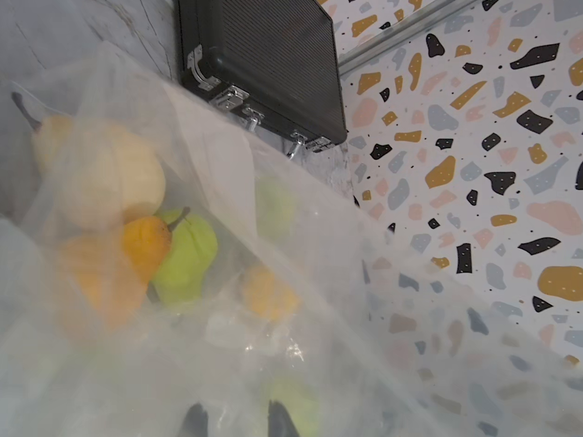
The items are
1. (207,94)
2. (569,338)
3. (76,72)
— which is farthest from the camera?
(569,338)

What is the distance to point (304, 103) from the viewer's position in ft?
1.401

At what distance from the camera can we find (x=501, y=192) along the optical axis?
0.620m

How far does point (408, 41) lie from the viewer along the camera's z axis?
0.715 meters

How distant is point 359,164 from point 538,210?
31.3 centimetres

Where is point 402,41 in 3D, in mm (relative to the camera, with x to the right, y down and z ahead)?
(218, -337, 717)

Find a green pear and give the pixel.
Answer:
(185, 262)

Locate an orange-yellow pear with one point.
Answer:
(142, 241)

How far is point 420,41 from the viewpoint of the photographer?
0.703 meters

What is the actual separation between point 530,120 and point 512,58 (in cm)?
10.7

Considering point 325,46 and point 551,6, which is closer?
point 325,46

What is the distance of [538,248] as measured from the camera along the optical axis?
59.0 centimetres

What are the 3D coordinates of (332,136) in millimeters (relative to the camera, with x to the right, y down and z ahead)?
(58, -116, 508)

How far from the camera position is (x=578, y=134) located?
580 mm

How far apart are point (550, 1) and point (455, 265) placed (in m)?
0.422

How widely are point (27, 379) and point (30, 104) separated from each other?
0.181 meters

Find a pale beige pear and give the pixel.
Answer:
(108,181)

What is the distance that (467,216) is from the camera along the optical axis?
0.641 meters

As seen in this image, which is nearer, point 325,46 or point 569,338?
point 325,46

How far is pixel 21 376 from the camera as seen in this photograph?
170 mm
